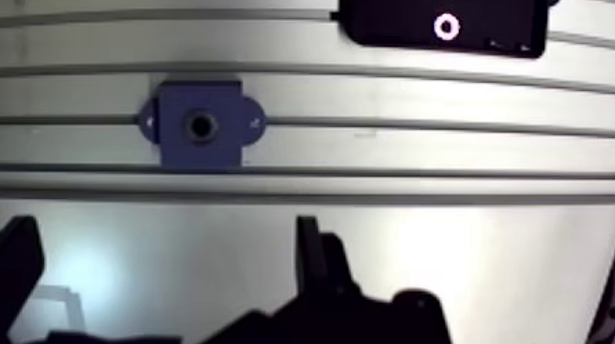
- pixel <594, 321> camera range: 60.8 centimeters
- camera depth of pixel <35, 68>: 46.2 centimeters
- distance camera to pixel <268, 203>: 51.5 centimeters
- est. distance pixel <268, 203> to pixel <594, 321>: 46.2 centimeters
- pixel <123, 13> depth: 45.4 centimeters
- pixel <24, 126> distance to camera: 47.5 centimeters
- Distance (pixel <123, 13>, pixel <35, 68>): 10.7 centimeters
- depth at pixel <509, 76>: 50.4 centimeters
